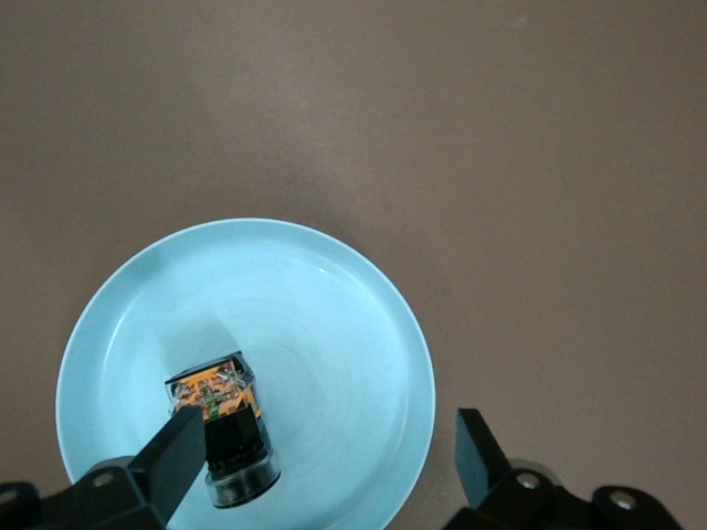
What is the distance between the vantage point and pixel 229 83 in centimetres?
22.9

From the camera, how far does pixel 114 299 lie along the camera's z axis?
0.21m

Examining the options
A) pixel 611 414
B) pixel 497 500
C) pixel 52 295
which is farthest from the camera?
pixel 611 414

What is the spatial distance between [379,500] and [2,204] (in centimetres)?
24.9

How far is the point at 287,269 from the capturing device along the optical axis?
0.23 metres

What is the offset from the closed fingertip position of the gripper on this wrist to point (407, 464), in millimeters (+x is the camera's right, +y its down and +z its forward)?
(37, 40, 59)

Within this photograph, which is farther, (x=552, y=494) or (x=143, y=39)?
(x=143, y=39)

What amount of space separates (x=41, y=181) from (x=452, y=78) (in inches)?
8.95

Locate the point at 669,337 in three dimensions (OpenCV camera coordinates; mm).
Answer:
(186, 40, 252)

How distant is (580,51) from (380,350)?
0.21 metres

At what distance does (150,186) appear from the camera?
0.23 metres

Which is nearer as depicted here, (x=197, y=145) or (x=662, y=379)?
(x=197, y=145)

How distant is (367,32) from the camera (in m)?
0.24

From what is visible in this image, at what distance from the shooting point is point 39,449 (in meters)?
0.22

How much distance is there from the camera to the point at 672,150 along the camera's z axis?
252 millimetres

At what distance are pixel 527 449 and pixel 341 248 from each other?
0.517 ft

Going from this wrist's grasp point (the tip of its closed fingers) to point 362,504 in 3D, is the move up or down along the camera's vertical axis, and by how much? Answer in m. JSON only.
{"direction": "down", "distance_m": 0.062}

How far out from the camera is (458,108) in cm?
24.0

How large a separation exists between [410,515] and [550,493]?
16.3 cm

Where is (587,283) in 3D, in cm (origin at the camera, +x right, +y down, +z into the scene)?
(13.4, 0.8, 24.7)

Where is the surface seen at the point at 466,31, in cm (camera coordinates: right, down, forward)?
(6.2, -13.5, 24.1)

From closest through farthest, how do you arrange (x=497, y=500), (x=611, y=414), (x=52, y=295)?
(x=497, y=500) → (x=52, y=295) → (x=611, y=414)

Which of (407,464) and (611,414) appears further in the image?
(611,414)

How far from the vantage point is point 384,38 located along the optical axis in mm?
237

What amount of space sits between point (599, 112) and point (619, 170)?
0.04 m

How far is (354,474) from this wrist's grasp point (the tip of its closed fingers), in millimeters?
82

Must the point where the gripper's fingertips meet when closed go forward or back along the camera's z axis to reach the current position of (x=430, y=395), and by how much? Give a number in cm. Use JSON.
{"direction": "forward", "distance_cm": 5.5}
